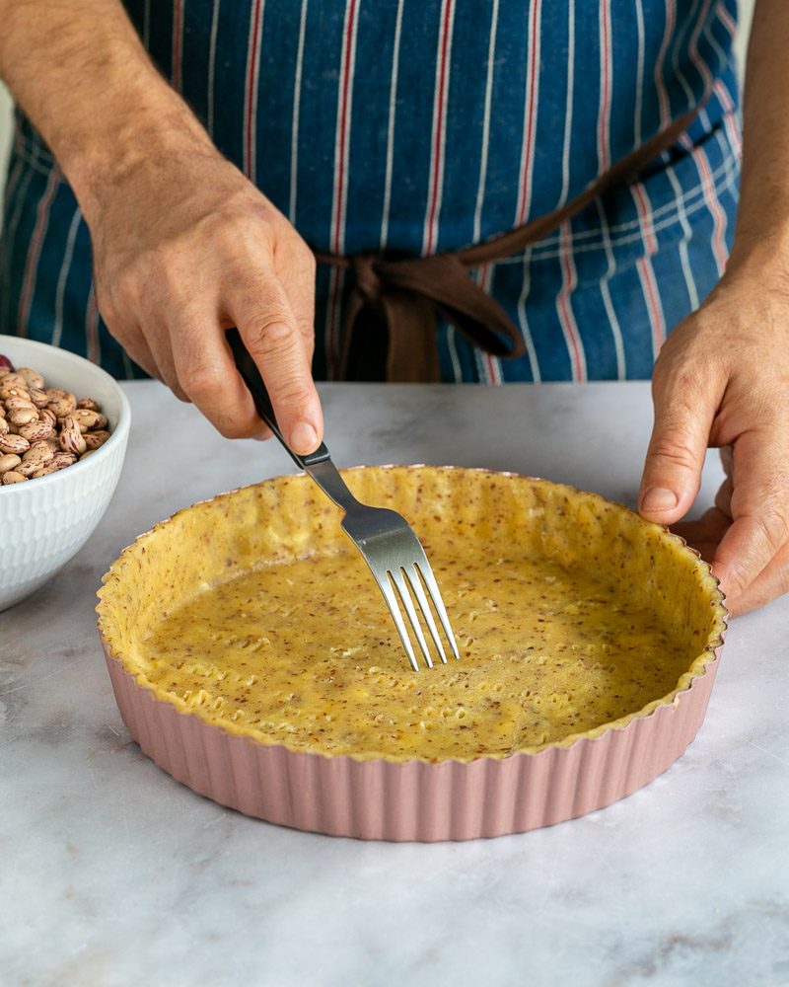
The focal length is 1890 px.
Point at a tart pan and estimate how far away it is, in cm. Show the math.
Pixel: (384, 778)
Edge pixels: (112, 679), (699, 723)
Apparent size = √((699 − 112)² + (723 − 679)²) = 589 px
Real size ≈ 21.5 cm
Depth = focal length × real size / apparent size = 1890 × 21.5 / 589 = 69.0 cm
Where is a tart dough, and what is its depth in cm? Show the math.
Pixel: (340, 649)
Edge pixels: (99, 610), (720, 620)
Apparent size = √((720 − 99)² + (620 − 610)²) = 621 px
Real size ≈ 26.0 cm
Depth = focal length × real size / apparent size = 1890 × 26.0 / 621 = 79.1 cm
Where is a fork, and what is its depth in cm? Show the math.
Pixel: (366, 533)
Edge pixels: (227, 332), (458, 657)
Apparent size = √((458 − 227)² + (657 − 332)²) = 399 px
Real size ≈ 16.5 cm
Depth = focal length × real size / apparent size = 1890 × 16.5 / 399 = 78.2 cm
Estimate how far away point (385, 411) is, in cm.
99.5
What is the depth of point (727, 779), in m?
0.723
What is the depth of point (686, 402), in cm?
81.7
